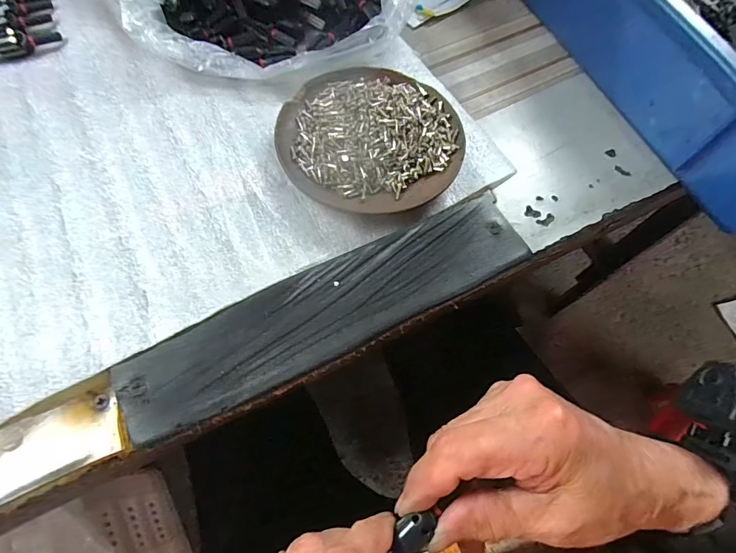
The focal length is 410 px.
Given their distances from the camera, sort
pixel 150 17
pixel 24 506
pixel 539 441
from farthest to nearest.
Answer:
pixel 150 17 → pixel 24 506 → pixel 539 441

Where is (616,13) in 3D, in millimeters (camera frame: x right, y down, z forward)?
(167, -177, 277)

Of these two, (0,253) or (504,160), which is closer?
(0,253)

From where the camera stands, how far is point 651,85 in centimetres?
26.9

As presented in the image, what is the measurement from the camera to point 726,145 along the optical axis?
23.6cm

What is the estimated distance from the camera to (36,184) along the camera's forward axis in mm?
247

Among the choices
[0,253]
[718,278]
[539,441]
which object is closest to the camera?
[539,441]

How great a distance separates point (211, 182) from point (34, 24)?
0.194 metres

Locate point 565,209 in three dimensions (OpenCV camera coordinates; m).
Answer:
(0.128, -0.043, 0.266)

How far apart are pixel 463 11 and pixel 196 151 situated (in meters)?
0.246

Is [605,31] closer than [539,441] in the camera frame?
No

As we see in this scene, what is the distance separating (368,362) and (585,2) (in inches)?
26.52

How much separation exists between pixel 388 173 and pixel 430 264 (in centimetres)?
6.2

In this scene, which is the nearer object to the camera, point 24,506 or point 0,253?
point 24,506

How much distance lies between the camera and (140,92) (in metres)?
0.274

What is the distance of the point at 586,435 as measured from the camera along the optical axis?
16.3 cm

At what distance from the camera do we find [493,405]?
0.603 ft

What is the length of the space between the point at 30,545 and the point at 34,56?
1.369 ft

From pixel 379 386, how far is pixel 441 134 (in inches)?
25.71

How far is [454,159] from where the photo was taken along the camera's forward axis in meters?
0.254

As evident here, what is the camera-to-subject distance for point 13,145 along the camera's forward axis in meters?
0.259

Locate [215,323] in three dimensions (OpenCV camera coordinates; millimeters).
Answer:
(-77, 24, 208)

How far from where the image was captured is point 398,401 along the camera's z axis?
0.826 m
